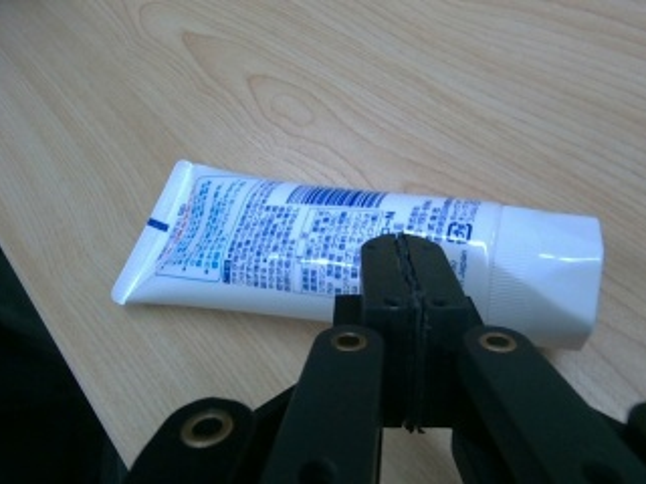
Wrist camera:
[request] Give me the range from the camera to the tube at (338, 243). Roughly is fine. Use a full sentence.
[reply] The estimated depth of the tube at (338, 243) from the camera is 13 cm.
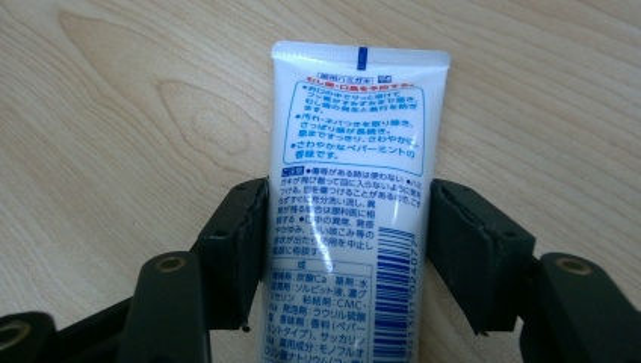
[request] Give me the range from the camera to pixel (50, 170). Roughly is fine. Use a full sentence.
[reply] The estimated depth of pixel (50, 170) from the camera is 12 cm.
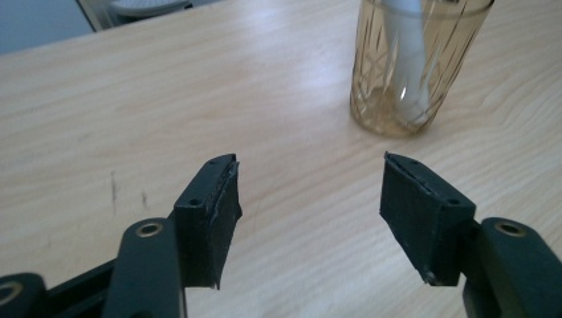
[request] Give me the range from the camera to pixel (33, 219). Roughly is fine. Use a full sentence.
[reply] The estimated depth of pixel (33, 219) from the camera is 20 cm.
